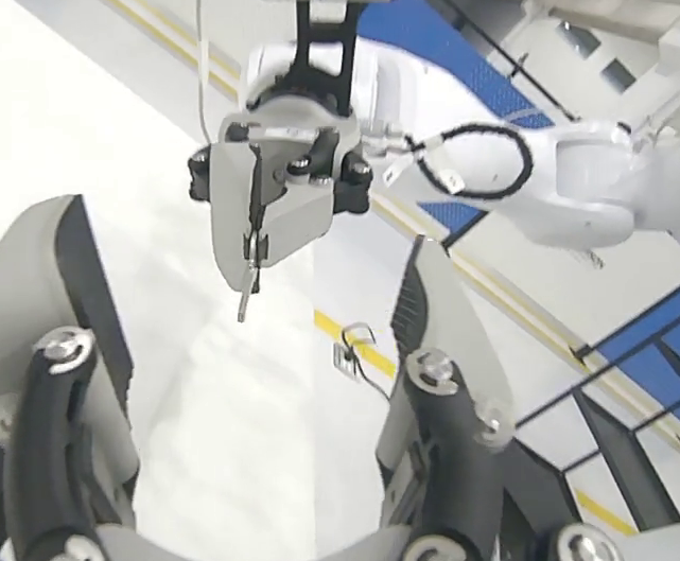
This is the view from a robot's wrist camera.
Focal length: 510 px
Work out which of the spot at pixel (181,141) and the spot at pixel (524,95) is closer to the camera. spot at pixel (181,141)
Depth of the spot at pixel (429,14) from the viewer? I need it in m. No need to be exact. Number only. 2.9
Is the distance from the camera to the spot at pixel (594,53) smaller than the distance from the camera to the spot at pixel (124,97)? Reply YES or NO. NO.
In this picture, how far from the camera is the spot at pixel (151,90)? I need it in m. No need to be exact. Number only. 2.3
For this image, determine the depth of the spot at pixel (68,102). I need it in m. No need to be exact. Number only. 0.5
